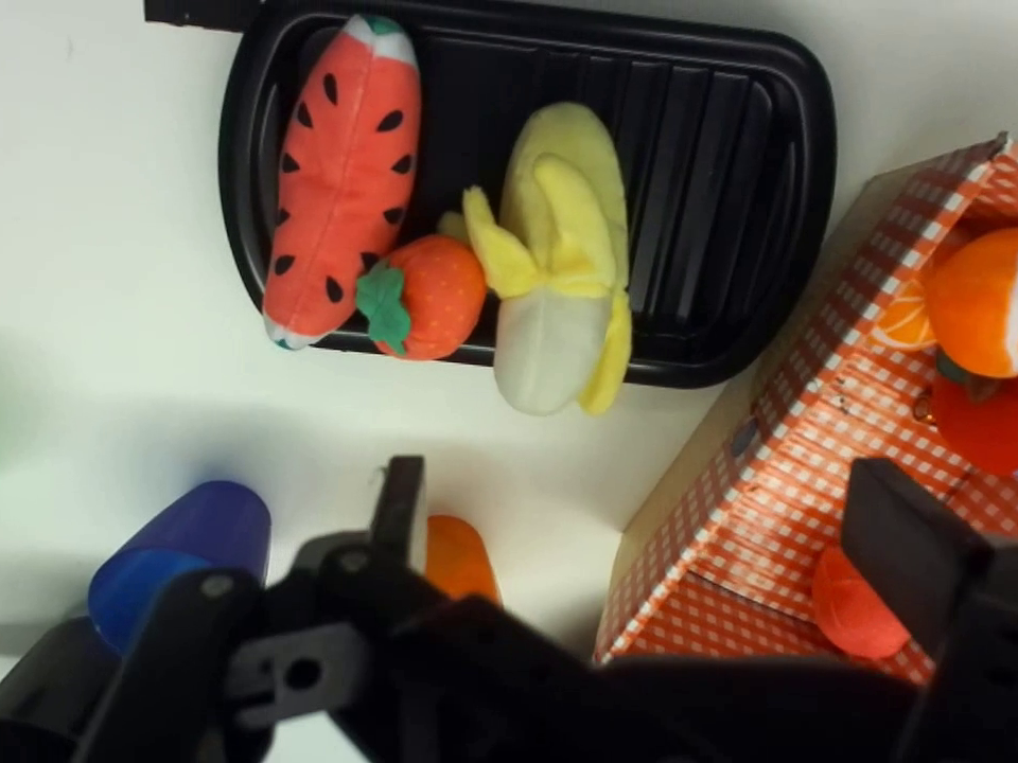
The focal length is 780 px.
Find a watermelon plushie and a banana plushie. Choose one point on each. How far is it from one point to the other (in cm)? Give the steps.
Watermelon plushie: at (346, 180), depth ≈ 30.9 cm
Banana plushie: at (563, 254), depth ≈ 29.8 cm
Gap across the image ≈ 9.1 cm
Depth gap = 30.9 - 29.8 = 1.1 cm
Straight-line distance = √(gap across the image² + depth gap²) = √(9.1² + 1.1²) = 9.2 cm
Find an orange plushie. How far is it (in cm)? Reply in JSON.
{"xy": [1004, 303], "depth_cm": 27.6}
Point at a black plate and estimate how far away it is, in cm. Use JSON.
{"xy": [722, 211], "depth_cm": 35.5}
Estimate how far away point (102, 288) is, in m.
0.39
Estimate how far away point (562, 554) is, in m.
0.44
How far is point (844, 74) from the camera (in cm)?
33.2
